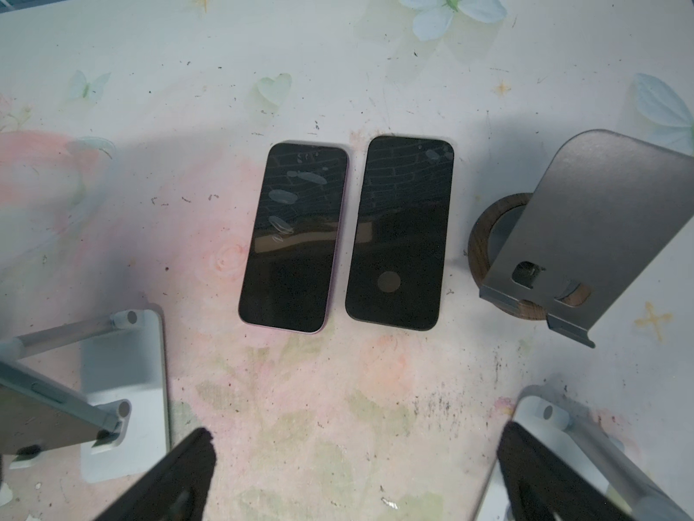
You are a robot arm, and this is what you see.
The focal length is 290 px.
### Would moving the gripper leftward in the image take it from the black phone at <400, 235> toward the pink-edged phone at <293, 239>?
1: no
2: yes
2

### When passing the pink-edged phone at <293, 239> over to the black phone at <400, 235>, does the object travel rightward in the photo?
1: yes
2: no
1

